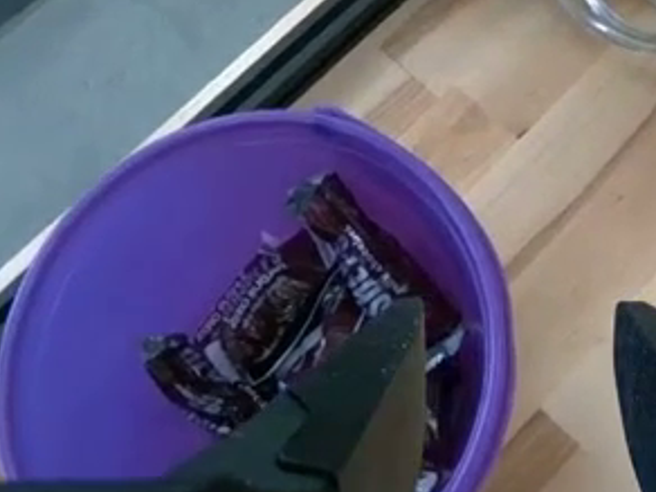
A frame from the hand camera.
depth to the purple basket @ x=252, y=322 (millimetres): 285
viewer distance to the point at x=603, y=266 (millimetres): 305
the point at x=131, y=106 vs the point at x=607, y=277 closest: point at x=607, y=277
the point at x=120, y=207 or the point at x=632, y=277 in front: point at x=120, y=207
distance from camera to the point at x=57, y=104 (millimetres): 1467
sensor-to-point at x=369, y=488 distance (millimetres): 69
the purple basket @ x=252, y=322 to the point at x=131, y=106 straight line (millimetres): 1218
